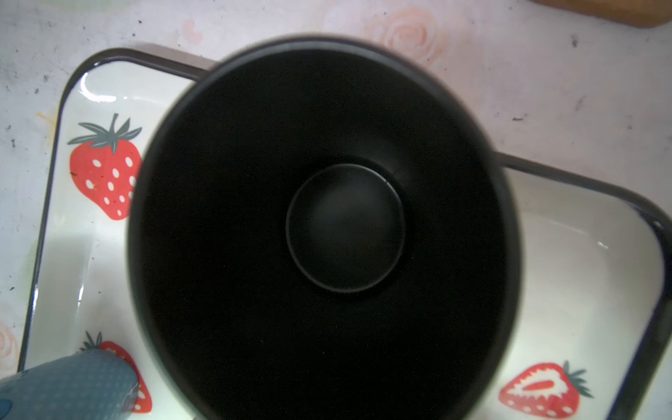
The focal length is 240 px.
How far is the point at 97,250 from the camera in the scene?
16.7cm

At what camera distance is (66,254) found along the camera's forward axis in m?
0.166

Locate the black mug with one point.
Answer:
(327, 225)

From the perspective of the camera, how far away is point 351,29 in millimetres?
139

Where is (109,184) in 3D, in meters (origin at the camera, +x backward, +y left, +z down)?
(-0.162, 0.151, -0.025)

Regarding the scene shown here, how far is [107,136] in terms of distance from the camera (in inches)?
6.23

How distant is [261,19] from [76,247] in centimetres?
19.4

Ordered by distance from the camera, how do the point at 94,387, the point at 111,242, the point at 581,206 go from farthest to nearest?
the point at 111,242
the point at 94,387
the point at 581,206

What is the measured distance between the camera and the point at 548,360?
0.131 meters

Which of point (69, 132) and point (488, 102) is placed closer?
point (488, 102)

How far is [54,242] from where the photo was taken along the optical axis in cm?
16.0

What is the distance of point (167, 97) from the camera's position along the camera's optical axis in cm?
14.6

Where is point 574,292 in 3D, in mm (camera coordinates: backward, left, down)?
(-127, -133, 35)

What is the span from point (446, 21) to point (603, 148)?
105 mm

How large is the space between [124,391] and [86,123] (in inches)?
6.62

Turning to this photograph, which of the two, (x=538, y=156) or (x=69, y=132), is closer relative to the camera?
(x=538, y=156)

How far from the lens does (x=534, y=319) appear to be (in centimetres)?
13.1

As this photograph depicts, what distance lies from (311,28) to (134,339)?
229 mm
